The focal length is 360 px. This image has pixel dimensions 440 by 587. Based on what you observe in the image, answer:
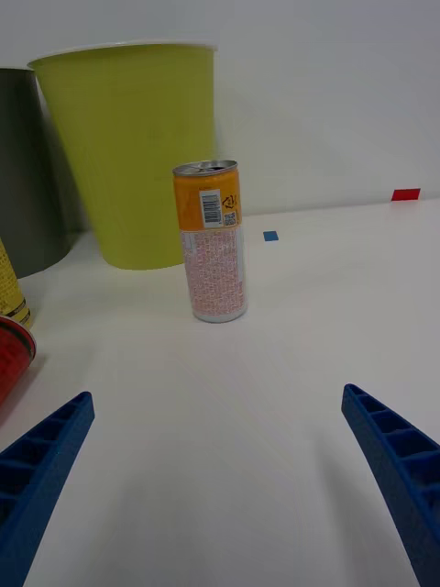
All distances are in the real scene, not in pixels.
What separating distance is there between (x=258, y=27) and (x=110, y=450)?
20.80 inches

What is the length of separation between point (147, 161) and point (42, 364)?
0.742 ft

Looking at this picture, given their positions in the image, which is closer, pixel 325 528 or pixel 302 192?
pixel 325 528

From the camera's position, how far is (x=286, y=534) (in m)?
0.17

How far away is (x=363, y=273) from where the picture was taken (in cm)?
38.4

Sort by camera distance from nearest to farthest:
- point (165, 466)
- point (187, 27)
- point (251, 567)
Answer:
point (251, 567), point (165, 466), point (187, 27)

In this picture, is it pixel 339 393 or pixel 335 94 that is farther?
pixel 335 94

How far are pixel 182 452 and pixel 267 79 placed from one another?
49.8 cm

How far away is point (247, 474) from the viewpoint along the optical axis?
0.20m

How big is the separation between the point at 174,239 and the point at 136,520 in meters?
0.31

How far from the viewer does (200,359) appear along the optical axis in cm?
28.6

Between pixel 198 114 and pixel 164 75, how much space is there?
2.25 inches

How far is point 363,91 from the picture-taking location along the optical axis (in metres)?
0.51

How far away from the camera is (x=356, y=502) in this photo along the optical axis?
17.7cm

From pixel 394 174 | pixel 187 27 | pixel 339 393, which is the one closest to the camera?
pixel 339 393

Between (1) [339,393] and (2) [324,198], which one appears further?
(2) [324,198]

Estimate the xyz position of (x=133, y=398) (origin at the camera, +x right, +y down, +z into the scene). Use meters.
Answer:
(-0.060, 0.074, 0.254)

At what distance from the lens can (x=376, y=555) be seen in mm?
157

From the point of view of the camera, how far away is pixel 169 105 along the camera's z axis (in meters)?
0.36

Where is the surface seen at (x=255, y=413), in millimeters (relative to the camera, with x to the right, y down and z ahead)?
(24, 77, 233)

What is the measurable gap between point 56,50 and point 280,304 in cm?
44.9

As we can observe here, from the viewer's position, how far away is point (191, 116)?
379 millimetres

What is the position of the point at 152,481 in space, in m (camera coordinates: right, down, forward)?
(-0.036, 0.104, 0.197)
